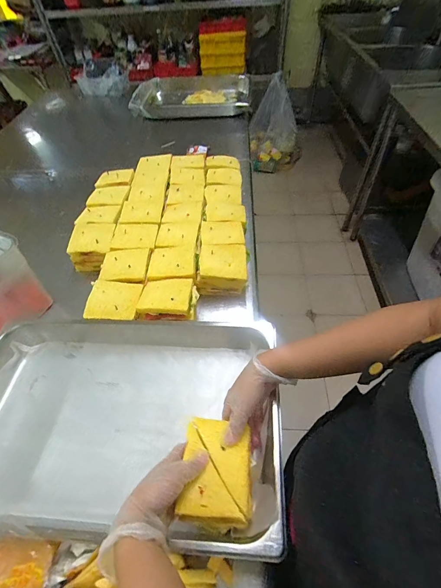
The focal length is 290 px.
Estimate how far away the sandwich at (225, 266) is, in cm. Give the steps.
Edge pixels: (197, 272), (247, 272)
True size ≈ 11.4 cm
Size in pixels = 247 - 197 = 50 px
Depth = focal length * true size / size in pixels = 290 * 11.4 / 50 = 66.1 cm
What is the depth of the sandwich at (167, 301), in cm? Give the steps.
Edge pixels: (138, 300), (197, 299)
True size ≈ 12.0 cm
Size in pixels = sqrt((197 - 138)^2 + (300 - 299)^2) = 59 px
Depth = focal length * true size / size in pixels = 290 * 12.0 / 59 = 59.0 cm
